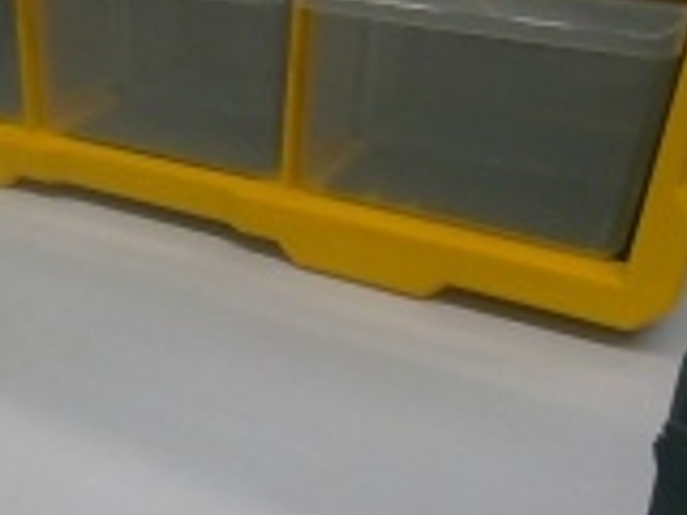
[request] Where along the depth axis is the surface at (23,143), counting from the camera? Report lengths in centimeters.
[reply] ~38.3 cm
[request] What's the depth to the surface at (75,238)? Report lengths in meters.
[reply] ~0.360 m
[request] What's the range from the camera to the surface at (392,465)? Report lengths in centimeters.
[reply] ~25.4 cm
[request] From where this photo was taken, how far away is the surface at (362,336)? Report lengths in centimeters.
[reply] ~31.1 cm
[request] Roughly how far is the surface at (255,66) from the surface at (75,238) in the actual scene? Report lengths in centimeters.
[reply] ~9.7 cm
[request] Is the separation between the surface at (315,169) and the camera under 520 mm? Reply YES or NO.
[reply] YES
